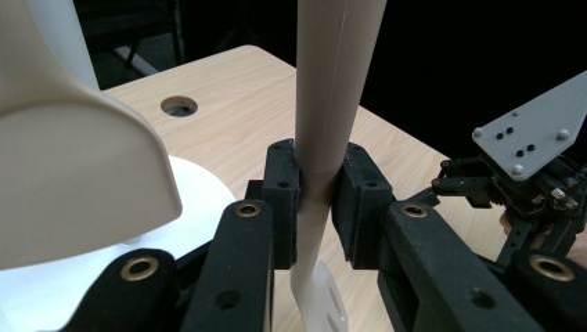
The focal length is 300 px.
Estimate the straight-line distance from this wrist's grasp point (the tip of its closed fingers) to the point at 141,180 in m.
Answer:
0.105

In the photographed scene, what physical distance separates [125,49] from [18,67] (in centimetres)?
173.8

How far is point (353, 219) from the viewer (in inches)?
3.31

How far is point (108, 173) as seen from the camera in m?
0.151

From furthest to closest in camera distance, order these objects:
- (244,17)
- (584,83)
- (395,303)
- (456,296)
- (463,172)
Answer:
(244,17) → (463,172) → (584,83) → (395,303) → (456,296)

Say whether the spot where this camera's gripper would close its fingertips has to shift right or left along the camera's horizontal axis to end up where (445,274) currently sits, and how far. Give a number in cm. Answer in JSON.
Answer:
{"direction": "right", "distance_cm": 1.7}

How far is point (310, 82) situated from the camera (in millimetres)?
72

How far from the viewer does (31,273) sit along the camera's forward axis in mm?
231

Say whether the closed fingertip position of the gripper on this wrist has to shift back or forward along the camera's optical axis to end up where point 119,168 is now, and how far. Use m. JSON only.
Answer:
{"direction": "forward", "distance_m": 0.039}

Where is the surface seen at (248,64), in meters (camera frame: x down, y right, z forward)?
(-0.188, -0.080, 0.554)

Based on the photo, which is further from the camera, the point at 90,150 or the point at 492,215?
the point at 492,215

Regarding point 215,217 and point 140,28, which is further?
point 140,28

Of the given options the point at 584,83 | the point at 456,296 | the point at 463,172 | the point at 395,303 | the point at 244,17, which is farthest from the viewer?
the point at 244,17

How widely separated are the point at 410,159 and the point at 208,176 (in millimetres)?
309

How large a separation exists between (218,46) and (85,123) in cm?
147.3

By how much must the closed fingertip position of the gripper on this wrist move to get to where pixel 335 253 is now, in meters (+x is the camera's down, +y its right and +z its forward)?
(0.088, 0.036, 0.209)

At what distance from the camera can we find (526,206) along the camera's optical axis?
22.7 centimetres

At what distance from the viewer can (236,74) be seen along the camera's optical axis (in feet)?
1.711

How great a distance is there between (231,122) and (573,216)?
37.3cm

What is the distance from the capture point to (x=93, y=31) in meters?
0.916

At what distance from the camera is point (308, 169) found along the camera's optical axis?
9.3cm

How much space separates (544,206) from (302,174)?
223 mm

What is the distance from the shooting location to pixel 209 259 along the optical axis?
5.9cm

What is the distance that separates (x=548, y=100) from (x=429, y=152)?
0.295m

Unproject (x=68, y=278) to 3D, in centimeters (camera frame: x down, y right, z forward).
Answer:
(8.9, -17.6, 23.4)

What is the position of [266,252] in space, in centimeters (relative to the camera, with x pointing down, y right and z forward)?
(1.8, -0.5, 6.1)
